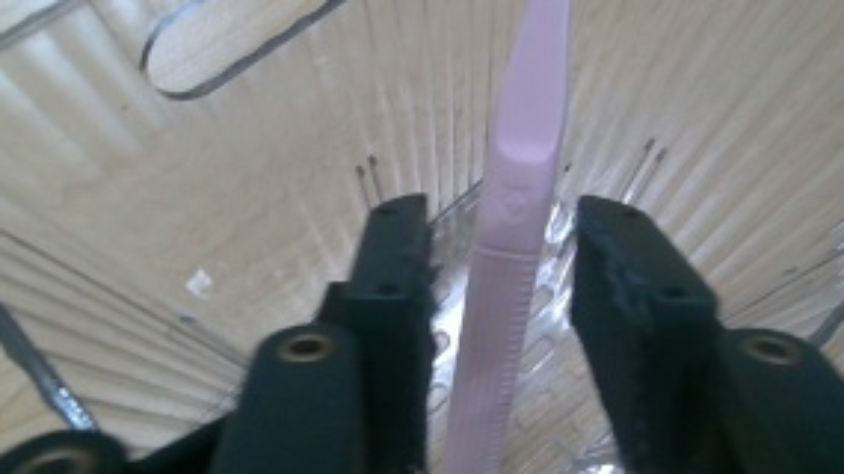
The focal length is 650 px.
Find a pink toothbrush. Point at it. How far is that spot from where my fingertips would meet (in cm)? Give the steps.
Where the fingertips would meet: pixel (519, 272), depth ≈ 11.2 cm
Pink toothbrush: pixel (522, 155), depth ≈ 9.5 cm
Ahead = object depth - fingertip depth = 9.5 - 11.2 = -1.7 cm
Right of the fingertips ≈ -0.1 cm
Down from the fingertips ≈ -1.8 cm
Total distance = √(ahead² + right² + down²) = √((-1.7)² + (-0.1)² + (-1.8)²) = 2.5 cm
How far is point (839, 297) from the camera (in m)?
0.183
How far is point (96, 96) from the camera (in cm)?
20.4
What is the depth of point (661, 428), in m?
0.080
